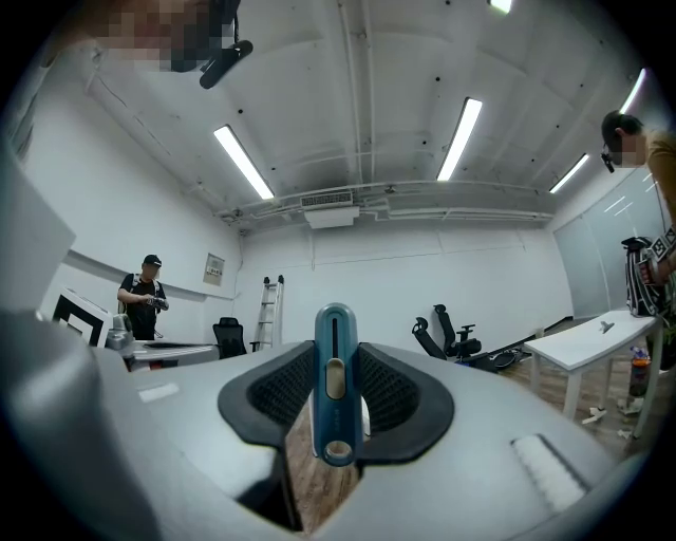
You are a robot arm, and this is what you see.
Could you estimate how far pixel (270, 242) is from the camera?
28.5 feet.

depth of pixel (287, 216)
26.8 feet.

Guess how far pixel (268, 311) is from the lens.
24.1 feet.

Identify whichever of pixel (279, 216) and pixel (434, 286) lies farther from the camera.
Pixel (279, 216).

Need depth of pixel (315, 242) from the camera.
26.7 feet.

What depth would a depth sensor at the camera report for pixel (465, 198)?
21.5 feet.

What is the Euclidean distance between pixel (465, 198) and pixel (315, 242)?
26.5 feet.

